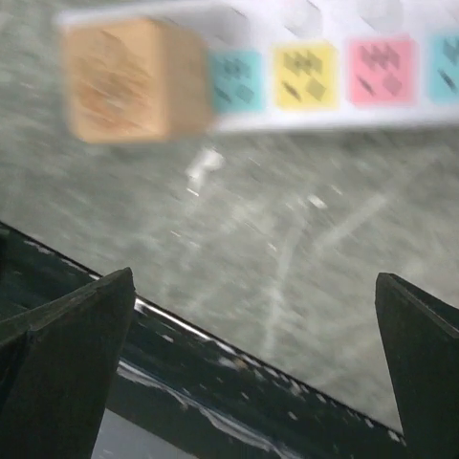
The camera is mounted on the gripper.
> If we want the gripper farther from the tan cube seen at (136, 59), do we nudge it right or left?
Right
> Keeping the gripper fixed, which way in the image must the white power strip seen at (327, 64) be moved to line up with it: left or right?
Left
